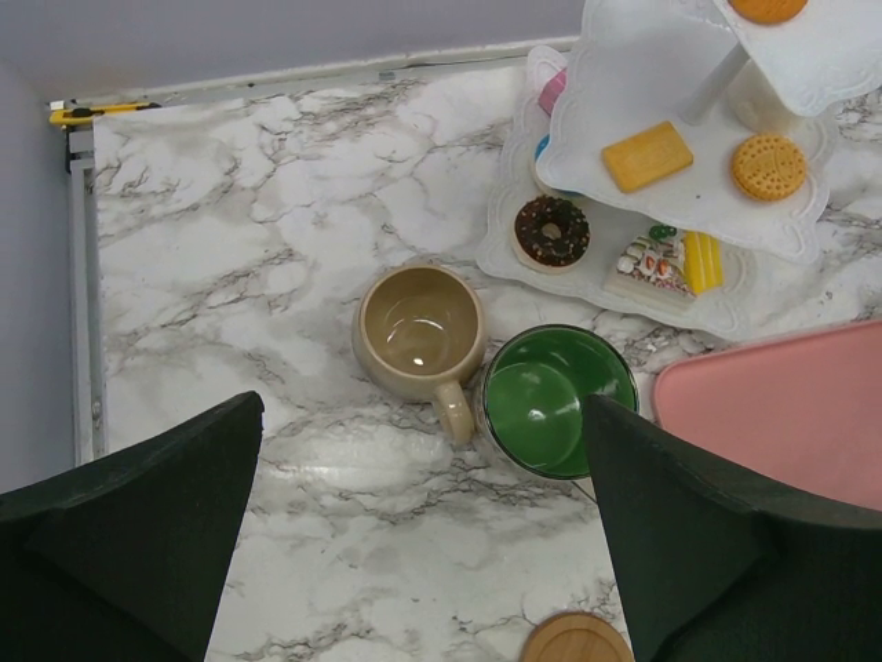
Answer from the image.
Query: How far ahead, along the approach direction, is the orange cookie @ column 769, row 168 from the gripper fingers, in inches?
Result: Approximately 9 inches.
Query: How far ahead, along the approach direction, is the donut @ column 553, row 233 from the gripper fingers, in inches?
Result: Approximately 11 inches.
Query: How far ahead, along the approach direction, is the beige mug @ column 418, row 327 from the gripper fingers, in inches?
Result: Approximately 8 inches.
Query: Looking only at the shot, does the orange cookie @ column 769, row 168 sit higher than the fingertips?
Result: Yes.
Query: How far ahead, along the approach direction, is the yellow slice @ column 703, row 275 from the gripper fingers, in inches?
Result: Approximately 11 inches.
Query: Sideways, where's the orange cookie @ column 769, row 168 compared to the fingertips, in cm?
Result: 23 centimeters right to line up with the orange cookie @ column 769, row 168.
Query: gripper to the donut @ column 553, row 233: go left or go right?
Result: Right!
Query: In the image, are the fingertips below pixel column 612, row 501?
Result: No.
